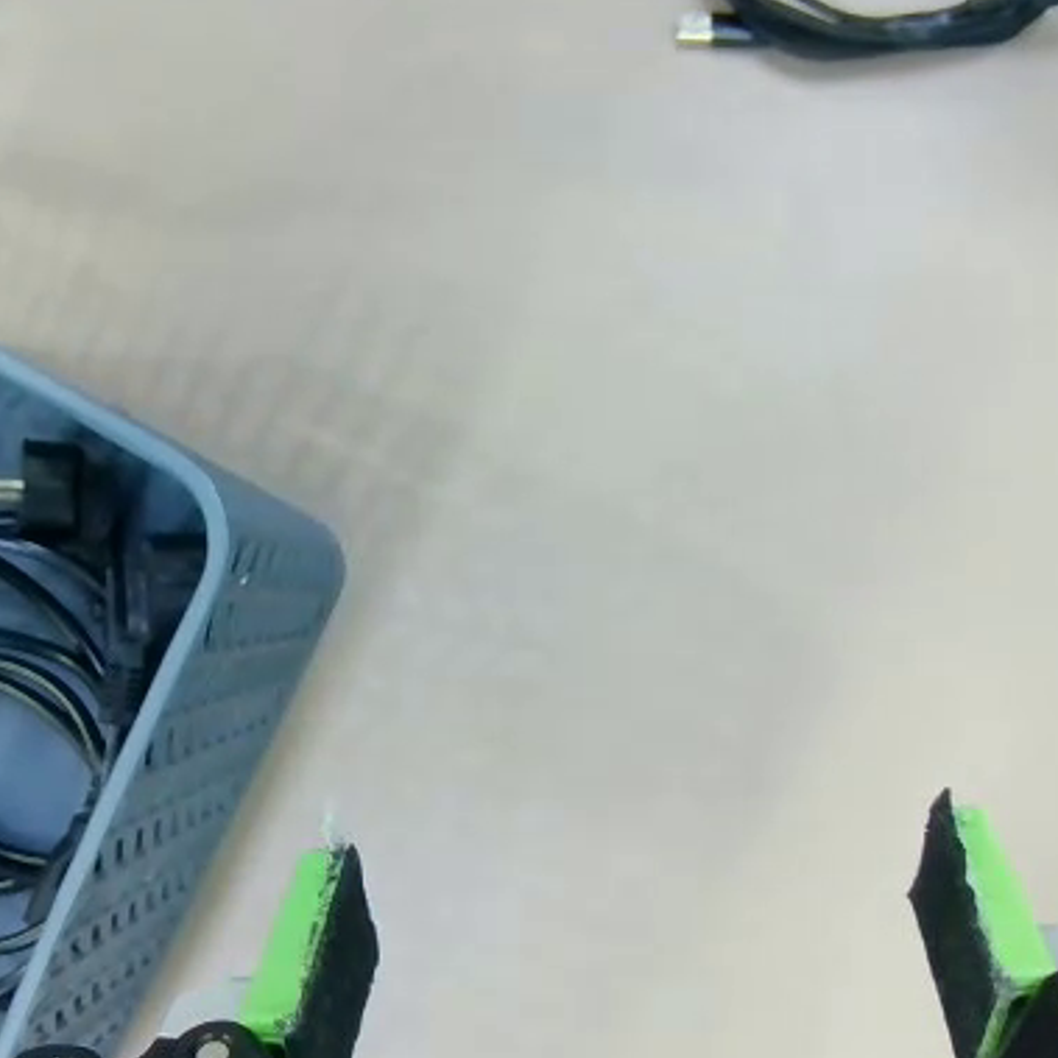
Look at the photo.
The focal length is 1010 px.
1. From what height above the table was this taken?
13.3 inches.
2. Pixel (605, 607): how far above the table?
0.0 inches.
